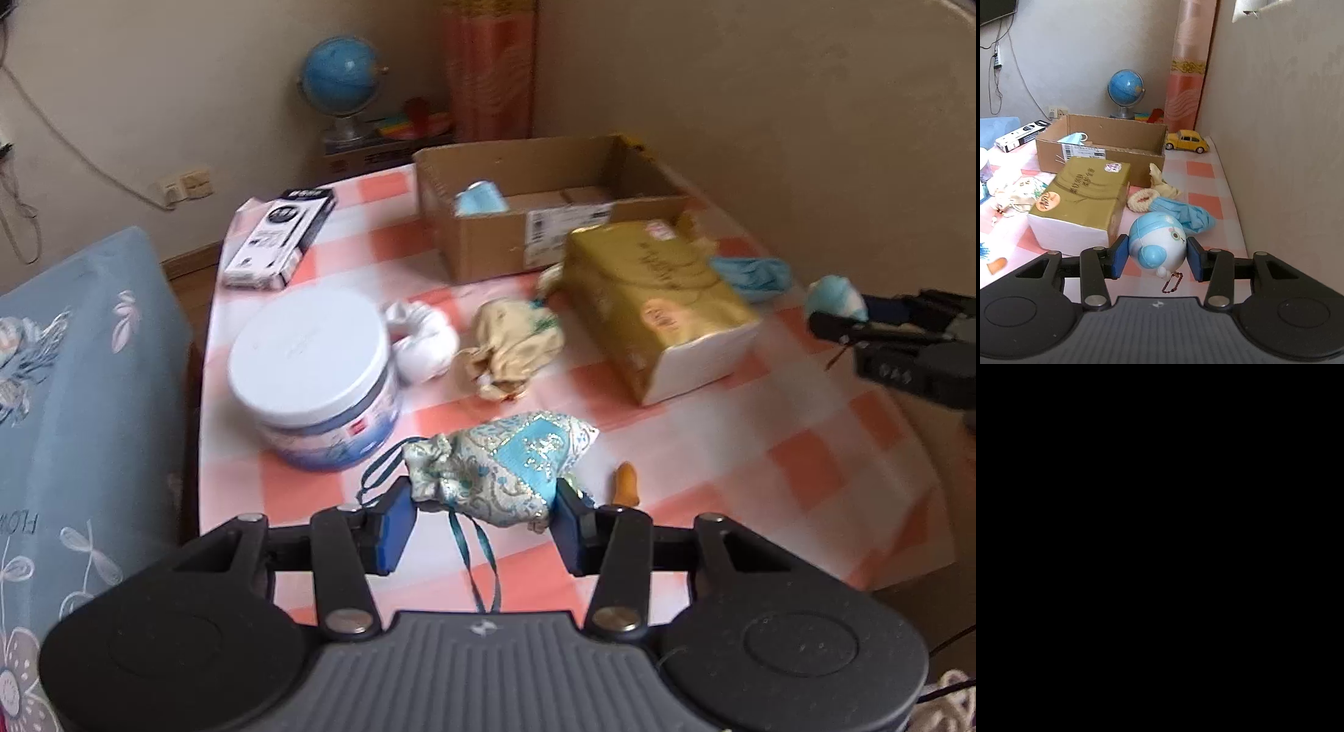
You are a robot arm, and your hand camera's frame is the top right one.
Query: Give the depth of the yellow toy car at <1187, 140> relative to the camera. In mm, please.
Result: around 480 mm
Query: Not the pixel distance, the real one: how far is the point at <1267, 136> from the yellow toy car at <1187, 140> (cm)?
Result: around 23.3 cm
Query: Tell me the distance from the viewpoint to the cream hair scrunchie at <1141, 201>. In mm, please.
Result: around 295 mm
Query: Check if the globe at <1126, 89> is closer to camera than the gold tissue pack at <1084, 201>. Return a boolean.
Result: false
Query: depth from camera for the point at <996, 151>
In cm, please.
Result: around 39.3 cm
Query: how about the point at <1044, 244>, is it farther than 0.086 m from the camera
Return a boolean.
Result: true
